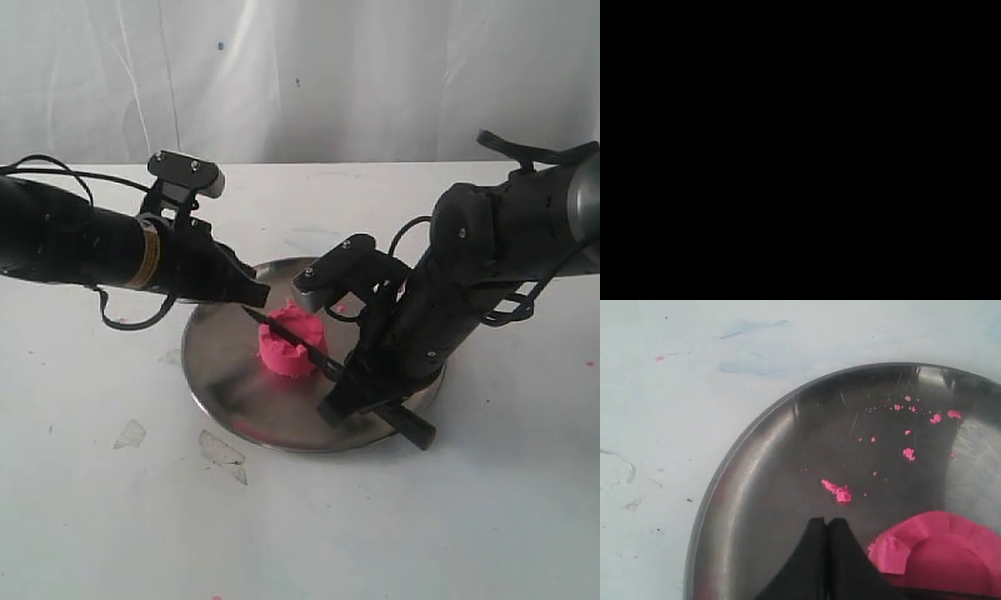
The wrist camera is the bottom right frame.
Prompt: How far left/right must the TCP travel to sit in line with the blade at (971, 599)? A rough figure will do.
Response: Roughly 61 mm to the right for the blade at (971, 599).

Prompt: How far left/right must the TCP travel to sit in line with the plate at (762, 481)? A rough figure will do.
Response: Roughly 35 mm to the left for the plate at (762, 481).

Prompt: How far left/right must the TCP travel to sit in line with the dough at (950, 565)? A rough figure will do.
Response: Roughly 55 mm to the right for the dough at (950, 565).

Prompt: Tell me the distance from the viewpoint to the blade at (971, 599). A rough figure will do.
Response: About 147 mm from the camera.

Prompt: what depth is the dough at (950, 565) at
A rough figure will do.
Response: Roughly 154 mm.

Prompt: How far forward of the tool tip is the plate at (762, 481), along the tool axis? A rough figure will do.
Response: Around 71 mm to go.

